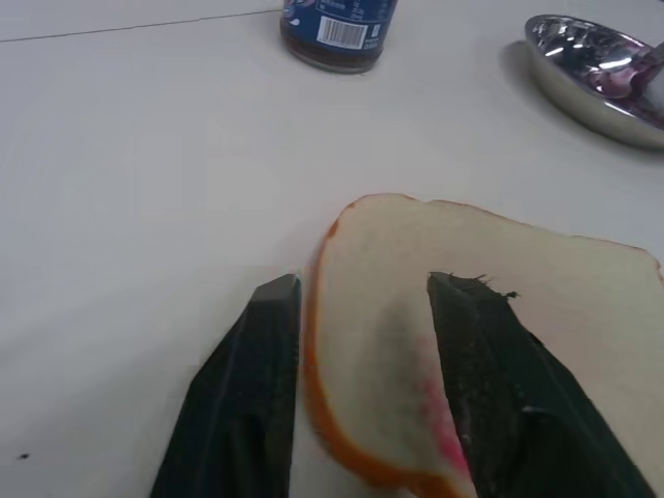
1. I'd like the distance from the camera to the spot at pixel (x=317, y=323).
The camera is 112 millimetres from the spot at pixel (x=317, y=323).
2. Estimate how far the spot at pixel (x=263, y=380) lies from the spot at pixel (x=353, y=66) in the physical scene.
My estimate is 193 millimetres.
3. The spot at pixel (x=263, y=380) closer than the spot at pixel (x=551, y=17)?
yes
